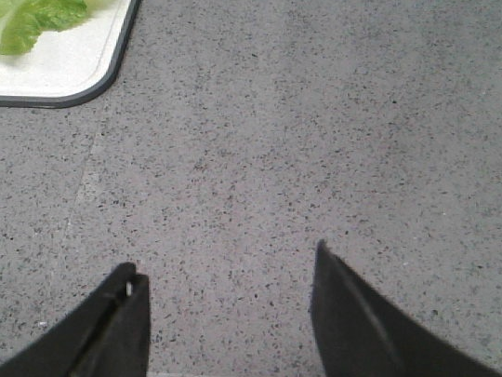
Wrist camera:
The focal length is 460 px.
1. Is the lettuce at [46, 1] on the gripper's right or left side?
left
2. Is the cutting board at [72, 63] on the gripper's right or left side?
left
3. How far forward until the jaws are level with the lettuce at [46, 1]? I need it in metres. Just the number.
0.357
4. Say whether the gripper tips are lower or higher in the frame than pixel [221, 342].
higher
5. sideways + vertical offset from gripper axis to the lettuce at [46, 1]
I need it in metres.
left 0.167, up 0.064
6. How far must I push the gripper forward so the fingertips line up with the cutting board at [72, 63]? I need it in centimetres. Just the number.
30.5
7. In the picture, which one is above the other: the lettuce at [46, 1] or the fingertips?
the lettuce at [46, 1]
